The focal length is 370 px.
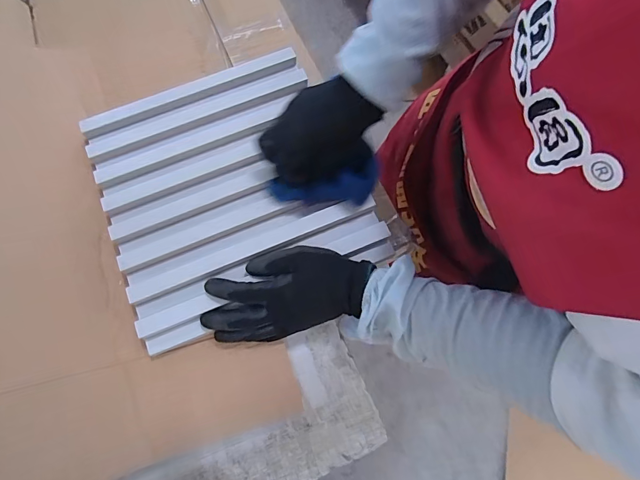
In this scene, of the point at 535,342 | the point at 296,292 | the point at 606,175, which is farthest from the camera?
the point at 296,292

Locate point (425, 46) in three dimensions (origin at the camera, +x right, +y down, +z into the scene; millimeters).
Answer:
(86, -160, 320)

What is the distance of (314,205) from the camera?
417 mm

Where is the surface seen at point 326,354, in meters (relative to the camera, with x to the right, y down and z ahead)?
(0.006, 0.135, 0.442)

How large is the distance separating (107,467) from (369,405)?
0.27 m

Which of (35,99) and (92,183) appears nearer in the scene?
(92,183)

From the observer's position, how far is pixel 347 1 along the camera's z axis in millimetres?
1613

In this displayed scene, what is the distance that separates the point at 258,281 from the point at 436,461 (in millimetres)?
1053

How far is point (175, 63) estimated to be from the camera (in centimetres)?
54.8

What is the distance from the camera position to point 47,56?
47.1 centimetres

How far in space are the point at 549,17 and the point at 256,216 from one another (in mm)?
290

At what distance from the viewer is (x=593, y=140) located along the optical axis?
0.20 m

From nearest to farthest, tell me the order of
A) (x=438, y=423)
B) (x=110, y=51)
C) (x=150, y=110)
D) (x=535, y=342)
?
1. (x=535, y=342)
2. (x=150, y=110)
3. (x=110, y=51)
4. (x=438, y=423)

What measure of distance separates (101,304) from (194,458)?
198 mm

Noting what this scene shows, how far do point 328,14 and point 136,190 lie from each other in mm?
1543

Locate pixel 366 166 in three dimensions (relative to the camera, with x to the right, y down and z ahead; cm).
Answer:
(4.8, -7.9, 40.9)

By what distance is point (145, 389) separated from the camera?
36.7 centimetres

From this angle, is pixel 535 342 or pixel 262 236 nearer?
pixel 535 342

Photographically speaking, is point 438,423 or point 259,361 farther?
point 438,423

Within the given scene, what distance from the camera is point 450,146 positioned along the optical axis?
0.43 m

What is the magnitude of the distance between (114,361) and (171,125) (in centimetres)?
27.8

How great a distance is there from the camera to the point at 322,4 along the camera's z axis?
1.64 metres

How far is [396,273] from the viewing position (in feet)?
1.14
